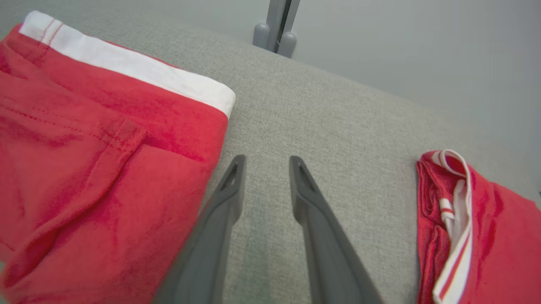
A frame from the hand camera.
Estimate the camera's range to point (192, 174). Give it in centimetres. Digits only.

12.8

Estimate the camera's range to point (422, 96). Give it in centimetres. Digits only.

54.6

Estimate the camera's range to point (230, 122). Give it in centimetres. Digits only.

19.1

Estimate the camera's range to point (249, 262). Give it in centimetres. Digits only.

13.7

Estimate the camera's range to point (361, 34). Give it in centimetres. Digits only.

46.9

